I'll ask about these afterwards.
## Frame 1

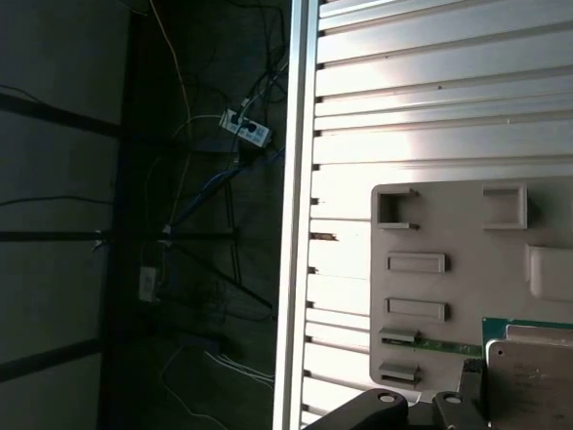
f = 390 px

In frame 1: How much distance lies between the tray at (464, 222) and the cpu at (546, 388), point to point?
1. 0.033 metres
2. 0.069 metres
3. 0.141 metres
3
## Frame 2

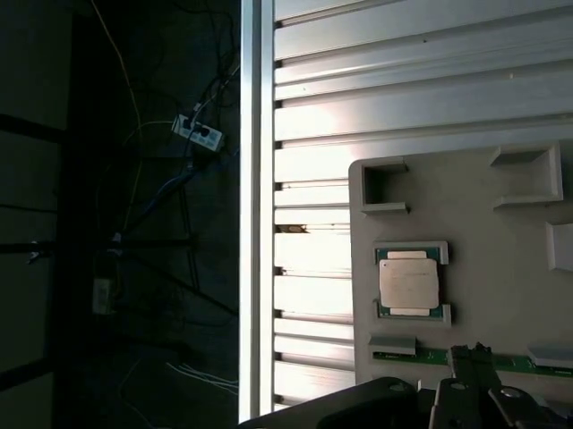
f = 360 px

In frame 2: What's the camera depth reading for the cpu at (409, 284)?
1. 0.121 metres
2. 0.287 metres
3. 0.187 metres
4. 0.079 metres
2
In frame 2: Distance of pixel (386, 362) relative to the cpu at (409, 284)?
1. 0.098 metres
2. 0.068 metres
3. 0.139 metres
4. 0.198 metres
2
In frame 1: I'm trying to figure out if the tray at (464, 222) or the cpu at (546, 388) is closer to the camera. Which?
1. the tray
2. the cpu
2
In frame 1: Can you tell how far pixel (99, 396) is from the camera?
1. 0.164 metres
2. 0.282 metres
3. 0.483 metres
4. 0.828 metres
4
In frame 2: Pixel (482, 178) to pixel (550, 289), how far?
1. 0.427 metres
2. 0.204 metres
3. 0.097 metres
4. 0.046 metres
3
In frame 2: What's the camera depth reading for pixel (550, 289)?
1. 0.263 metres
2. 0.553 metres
1
